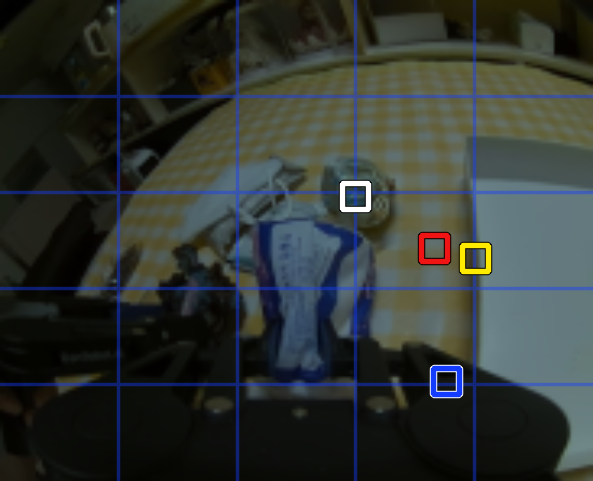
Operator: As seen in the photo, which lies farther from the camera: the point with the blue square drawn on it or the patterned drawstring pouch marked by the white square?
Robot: the patterned drawstring pouch marked by the white square
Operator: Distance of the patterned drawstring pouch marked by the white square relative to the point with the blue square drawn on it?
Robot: 18.5 centimetres
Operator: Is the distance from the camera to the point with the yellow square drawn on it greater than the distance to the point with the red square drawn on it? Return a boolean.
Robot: false
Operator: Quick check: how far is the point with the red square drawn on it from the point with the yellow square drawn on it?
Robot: 5.2 centimetres
